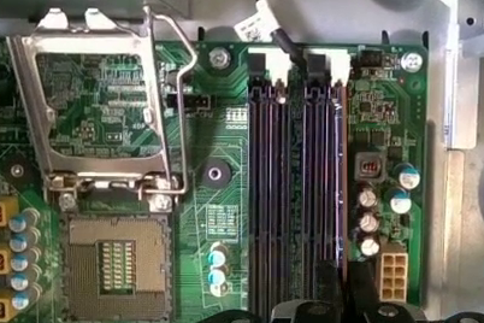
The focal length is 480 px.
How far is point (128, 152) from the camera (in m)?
0.177
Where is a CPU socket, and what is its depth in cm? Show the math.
Pixel: (118, 269)
Opposite edges: (64, 269), (170, 267)
Size in pixels = √((170 - 64)² + (269 - 267)²) = 106 px
Real size ≈ 4.0 cm
Depth = focal length · real size / size in pixels = 480 · 4.0 / 106 = 18.1 cm
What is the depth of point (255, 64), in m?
0.160
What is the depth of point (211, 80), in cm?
17.7
